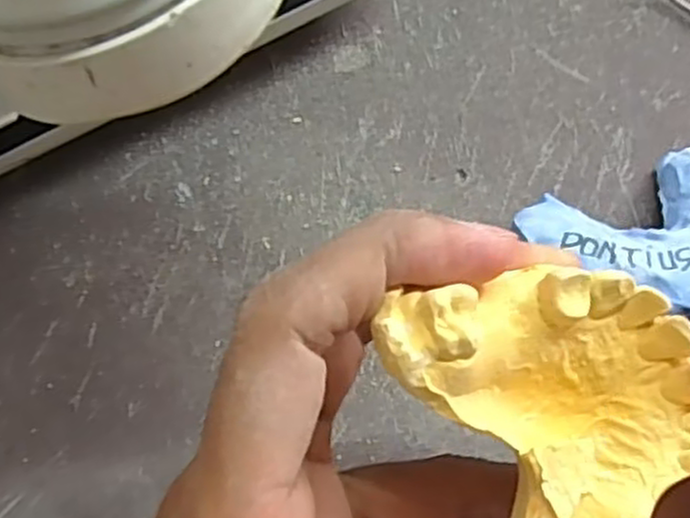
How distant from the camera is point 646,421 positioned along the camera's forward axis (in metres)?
0.138

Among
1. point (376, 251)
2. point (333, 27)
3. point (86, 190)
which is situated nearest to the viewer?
point (376, 251)

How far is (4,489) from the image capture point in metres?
0.205

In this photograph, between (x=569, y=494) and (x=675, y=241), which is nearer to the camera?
(x=569, y=494)

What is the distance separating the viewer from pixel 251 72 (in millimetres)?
254

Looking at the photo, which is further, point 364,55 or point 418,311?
point 364,55

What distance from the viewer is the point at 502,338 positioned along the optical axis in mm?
131

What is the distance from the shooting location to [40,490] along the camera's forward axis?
0.205 metres

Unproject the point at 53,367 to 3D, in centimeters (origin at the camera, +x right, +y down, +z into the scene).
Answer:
(-8.7, 3.2, 21.7)

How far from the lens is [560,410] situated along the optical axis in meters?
0.140

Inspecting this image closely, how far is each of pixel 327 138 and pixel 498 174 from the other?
0.185 feet

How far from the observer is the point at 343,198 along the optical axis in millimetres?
242

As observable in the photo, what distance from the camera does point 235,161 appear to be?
24.4 cm

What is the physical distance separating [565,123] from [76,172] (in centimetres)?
16.0

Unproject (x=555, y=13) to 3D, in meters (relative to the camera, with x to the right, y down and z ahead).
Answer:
(0.072, -0.084, 0.270)

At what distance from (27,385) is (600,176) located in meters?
0.191

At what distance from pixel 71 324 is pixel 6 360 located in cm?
2.2

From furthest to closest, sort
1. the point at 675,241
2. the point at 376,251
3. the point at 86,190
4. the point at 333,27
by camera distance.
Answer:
the point at 333,27, the point at 86,190, the point at 675,241, the point at 376,251

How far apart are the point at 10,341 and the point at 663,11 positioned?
242mm

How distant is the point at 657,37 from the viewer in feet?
0.880

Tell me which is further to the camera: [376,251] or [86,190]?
[86,190]

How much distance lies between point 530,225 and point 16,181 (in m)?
0.161

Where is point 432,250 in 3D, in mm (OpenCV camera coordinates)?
(14, -1, 122)
